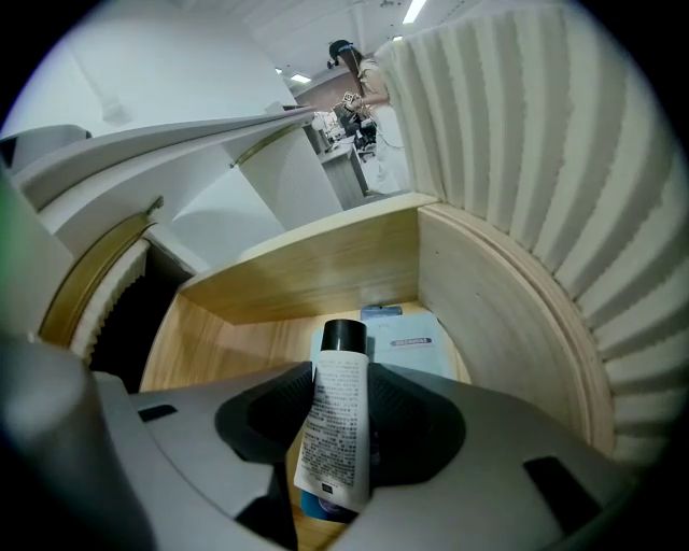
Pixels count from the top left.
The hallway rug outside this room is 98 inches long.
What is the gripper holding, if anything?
A white tube with a black cap
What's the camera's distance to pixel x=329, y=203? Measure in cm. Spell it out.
Seventy-four centimetres.
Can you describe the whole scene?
A gripper with dark fingers is above a light wooden drawer that has a pale blue flat item inside, and it has a small container between its fingers. Ridged cream-coloured furniture curves along the right side, with white surfaces on the left. In the background, a person in a dark cap stands near a desk in a room with ceiling lights.
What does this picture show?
It shows a wide-angle view from a gripper holding a white tube with a black cap over an open wooden drawer.
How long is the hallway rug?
98 inches
